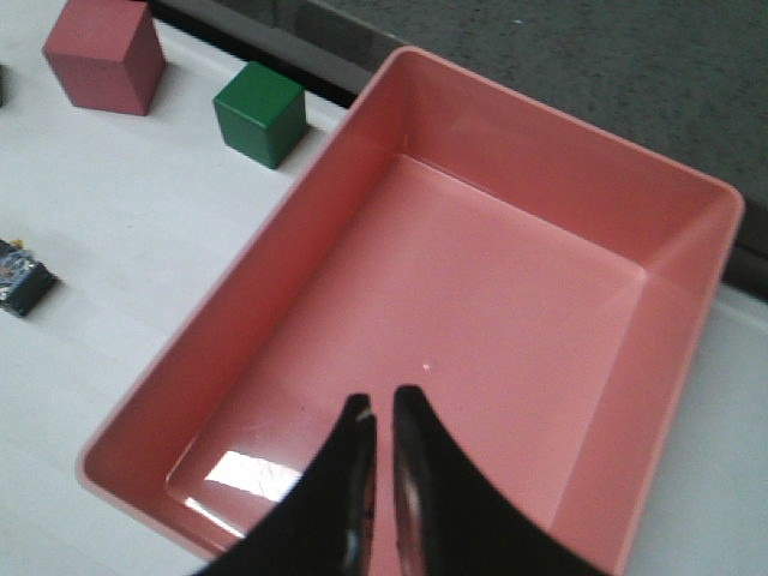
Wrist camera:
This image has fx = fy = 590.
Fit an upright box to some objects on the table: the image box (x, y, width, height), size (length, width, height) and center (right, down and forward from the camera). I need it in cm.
1. green cube: [214, 62, 93, 106]; [5.2, 5.1, 4.9]; [-9.0, -12.5, 44.3] cm

